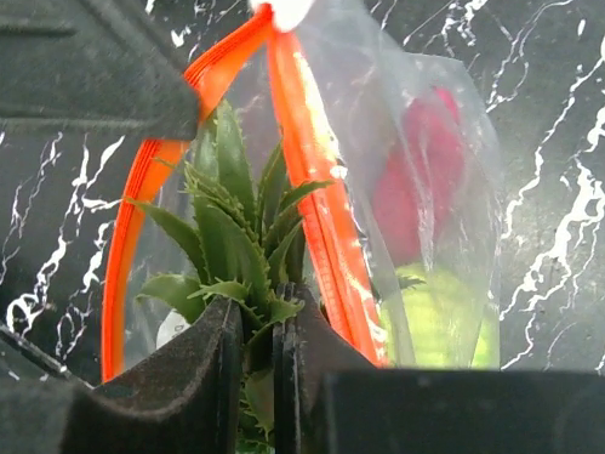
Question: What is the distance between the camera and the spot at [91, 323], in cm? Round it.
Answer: Roughly 42 centimetres.

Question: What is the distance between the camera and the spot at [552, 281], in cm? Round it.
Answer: Roughly 36 centimetres.

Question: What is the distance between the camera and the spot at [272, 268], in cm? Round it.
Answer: Roughly 14 centimetres.

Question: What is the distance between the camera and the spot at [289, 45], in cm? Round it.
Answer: Roughly 13 centimetres.

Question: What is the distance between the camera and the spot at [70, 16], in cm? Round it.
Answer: Roughly 11 centimetres.

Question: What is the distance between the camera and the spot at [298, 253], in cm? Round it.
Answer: Roughly 14 centimetres.

